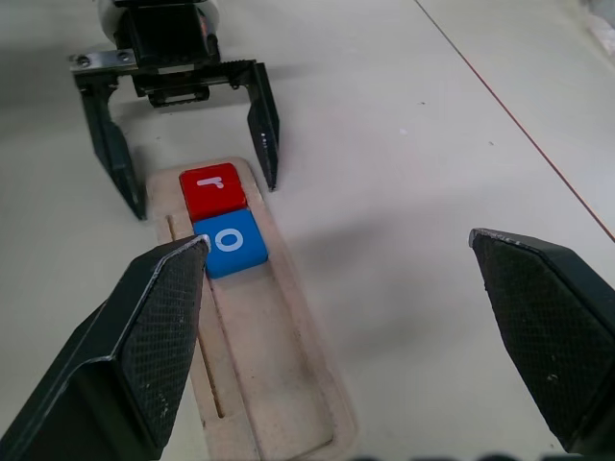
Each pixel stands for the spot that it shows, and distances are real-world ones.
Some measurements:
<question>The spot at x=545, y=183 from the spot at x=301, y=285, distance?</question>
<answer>184 mm</answer>
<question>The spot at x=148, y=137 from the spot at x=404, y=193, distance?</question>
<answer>161 mm</answer>
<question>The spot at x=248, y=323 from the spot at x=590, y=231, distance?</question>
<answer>218 mm</answer>
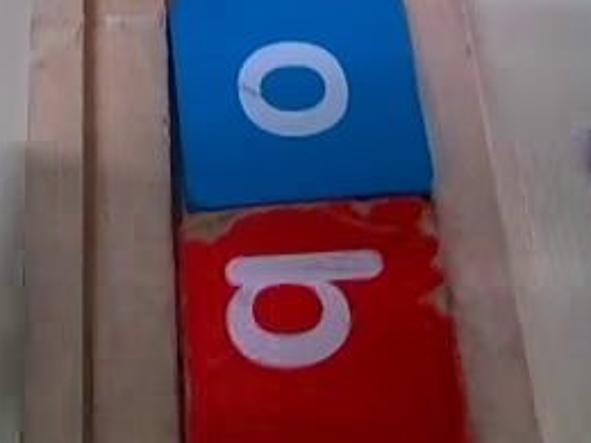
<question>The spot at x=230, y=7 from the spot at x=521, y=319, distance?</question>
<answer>49 mm</answer>
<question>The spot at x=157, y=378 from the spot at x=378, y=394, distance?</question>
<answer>23 mm</answer>
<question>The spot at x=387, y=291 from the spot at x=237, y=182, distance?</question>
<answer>20 mm</answer>
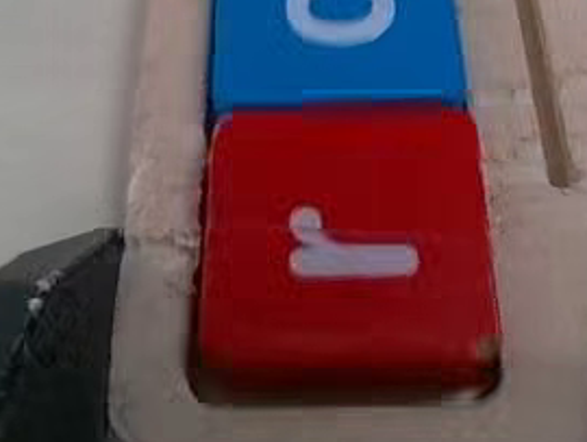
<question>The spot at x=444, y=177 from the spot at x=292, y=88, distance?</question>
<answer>21 mm</answer>
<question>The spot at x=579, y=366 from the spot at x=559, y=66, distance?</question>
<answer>41 mm</answer>
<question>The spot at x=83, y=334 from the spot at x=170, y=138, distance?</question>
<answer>28 mm</answer>
